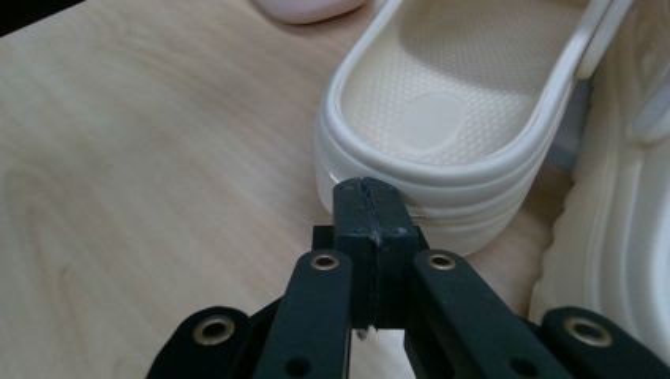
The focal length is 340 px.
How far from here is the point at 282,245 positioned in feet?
0.526

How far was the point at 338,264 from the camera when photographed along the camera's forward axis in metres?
0.073

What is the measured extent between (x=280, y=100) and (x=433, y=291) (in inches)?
7.12

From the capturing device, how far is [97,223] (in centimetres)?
17.7

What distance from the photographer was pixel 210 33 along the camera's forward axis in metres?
0.272

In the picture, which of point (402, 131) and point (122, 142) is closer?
point (402, 131)

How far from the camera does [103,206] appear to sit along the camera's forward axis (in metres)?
0.183

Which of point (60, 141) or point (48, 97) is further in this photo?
point (48, 97)

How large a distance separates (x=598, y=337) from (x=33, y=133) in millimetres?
298

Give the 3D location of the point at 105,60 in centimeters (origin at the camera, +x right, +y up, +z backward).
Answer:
(-17.7, 10.1, -26.4)

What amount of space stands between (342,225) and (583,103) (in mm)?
177

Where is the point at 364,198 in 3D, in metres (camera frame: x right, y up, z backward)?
(0.009, -0.002, -0.096)

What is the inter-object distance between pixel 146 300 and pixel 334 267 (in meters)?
0.119

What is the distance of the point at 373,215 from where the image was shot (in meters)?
0.088

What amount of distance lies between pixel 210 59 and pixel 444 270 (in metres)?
0.243

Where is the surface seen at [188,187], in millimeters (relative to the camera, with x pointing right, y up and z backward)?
(-78, 2, -185)

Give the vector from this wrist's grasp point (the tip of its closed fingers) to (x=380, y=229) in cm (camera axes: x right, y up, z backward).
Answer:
(0.2, -0.1, 3.2)

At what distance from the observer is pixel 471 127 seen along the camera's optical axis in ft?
0.463

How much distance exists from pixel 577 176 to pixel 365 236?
0.134 metres

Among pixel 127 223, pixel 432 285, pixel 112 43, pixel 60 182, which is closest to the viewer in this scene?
pixel 432 285

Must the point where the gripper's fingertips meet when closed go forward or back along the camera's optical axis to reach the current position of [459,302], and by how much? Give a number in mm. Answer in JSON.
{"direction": "back", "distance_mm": 52}

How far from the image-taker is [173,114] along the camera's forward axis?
0.724 ft

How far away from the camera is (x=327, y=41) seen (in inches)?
9.92

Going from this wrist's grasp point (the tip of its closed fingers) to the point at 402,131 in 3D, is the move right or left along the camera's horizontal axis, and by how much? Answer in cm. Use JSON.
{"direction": "right", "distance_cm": 2.0}

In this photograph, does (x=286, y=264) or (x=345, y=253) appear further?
(x=286, y=264)

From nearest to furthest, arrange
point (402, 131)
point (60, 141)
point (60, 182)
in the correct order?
point (402, 131) < point (60, 182) < point (60, 141)

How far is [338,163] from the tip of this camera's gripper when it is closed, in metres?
0.020
